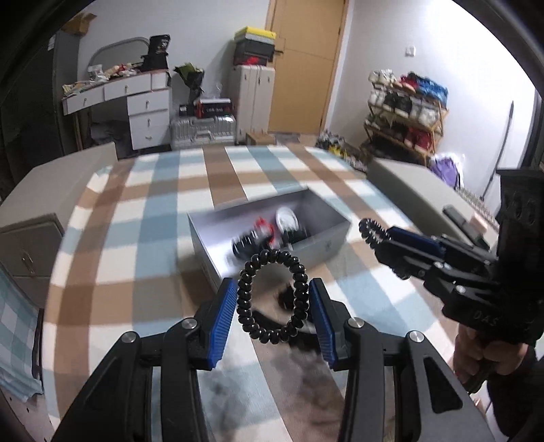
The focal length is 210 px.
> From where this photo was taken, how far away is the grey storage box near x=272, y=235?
Around 25.3 centimetres.
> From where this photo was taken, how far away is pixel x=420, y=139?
Around 107.9 centimetres.
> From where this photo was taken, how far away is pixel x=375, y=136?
Around 157.3 centimetres.
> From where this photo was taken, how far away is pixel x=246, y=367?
Around 17.1 centimetres.
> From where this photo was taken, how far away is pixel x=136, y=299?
Around 20.0 centimetres.
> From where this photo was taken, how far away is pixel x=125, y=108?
Around 131.0 centimetres.
